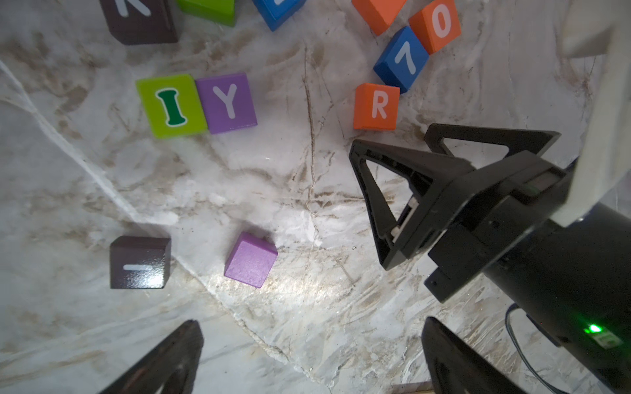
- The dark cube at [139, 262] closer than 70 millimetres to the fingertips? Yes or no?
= No.
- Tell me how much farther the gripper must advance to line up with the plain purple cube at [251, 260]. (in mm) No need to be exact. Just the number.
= 65
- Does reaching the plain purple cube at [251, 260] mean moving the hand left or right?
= left
